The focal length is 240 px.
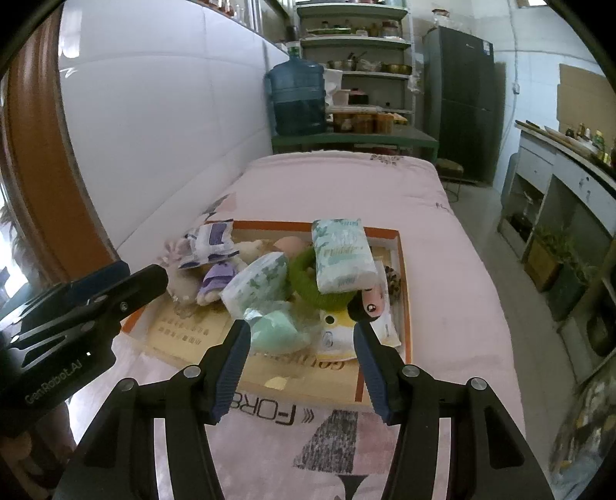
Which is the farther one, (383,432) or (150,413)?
(383,432)

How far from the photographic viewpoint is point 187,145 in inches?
17.06

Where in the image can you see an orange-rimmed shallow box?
(396,247)

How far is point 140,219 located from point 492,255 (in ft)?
5.033

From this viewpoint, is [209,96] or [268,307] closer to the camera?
[268,307]

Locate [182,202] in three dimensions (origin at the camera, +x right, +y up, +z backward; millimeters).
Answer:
(-254, 129, -443)

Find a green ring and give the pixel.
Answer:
(308, 281)

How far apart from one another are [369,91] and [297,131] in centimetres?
136.3

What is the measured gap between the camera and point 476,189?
5.571 ft

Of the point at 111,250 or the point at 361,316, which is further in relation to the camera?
the point at 111,250

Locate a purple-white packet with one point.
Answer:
(210, 240)

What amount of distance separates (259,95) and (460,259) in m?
0.980

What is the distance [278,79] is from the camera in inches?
34.00

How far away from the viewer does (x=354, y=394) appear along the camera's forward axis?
182 millimetres

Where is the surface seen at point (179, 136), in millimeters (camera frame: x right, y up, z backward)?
(-260, 269, -399)

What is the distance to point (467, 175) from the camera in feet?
5.776

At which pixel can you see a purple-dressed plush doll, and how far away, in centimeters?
(218, 279), 23.6 centimeters

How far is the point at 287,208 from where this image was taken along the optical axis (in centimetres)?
43.9

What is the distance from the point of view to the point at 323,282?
0.204 meters

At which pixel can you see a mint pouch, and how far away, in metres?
(275,325), 0.197 metres

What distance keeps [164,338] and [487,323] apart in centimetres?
38.1

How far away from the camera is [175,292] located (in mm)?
239
